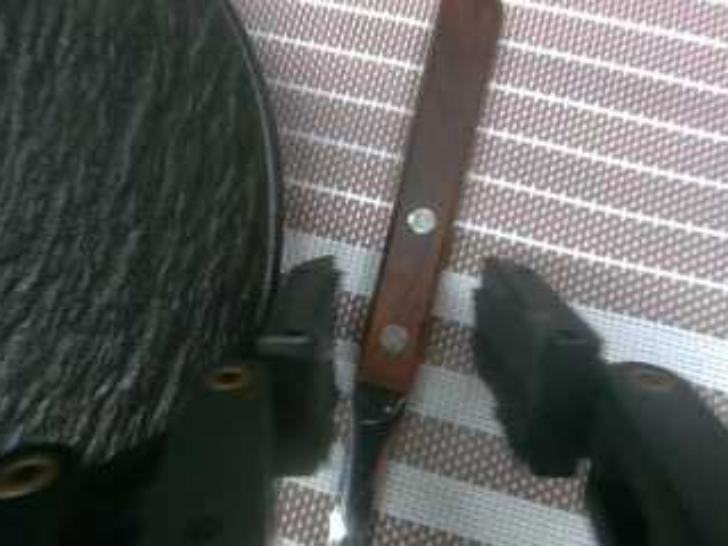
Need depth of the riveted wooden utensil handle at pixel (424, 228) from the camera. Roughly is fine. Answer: 11 cm
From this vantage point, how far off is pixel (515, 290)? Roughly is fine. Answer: 8 cm
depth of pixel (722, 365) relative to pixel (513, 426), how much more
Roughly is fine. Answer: 3 cm
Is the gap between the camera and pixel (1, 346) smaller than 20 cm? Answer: yes
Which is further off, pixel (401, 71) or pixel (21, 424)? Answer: pixel (401, 71)
